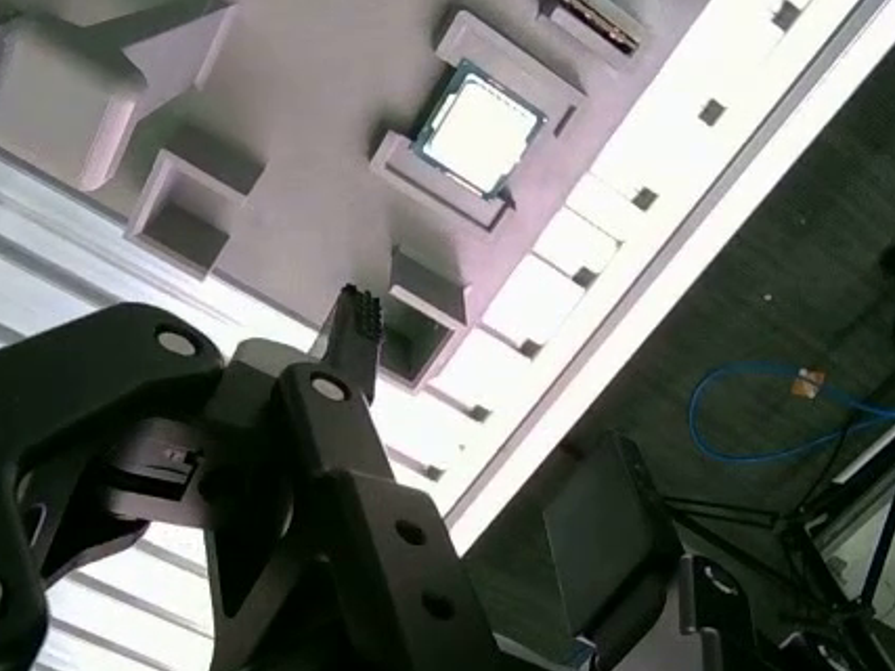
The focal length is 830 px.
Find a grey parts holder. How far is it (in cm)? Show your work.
Location: (59, 93)
Edge pixels: (87, 28), (104, 182)
Apparent size = √((104 − 87)² + (182 − 28)²) = 155 px
Actual size ≈ 3.4 cm
Depth = focal length × actual size / apparent size = 830 × 3.4 / 155 = 18.2 cm
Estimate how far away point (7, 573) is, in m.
0.069
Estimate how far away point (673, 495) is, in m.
1.481
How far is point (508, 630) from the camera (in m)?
1.675
